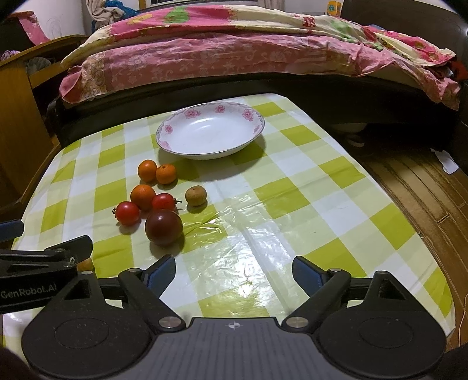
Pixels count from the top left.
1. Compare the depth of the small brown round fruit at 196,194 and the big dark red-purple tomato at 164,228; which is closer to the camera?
Looks like the big dark red-purple tomato.
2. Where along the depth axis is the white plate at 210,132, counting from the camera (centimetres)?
Depth: 37.2 centimetres.
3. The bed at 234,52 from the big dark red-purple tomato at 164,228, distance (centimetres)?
Roughly 42.0 centimetres in a straight line.
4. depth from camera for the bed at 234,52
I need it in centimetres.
40.0 centimetres, roughly.
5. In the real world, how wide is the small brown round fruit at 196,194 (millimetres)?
Somewhere near 27 millimetres.
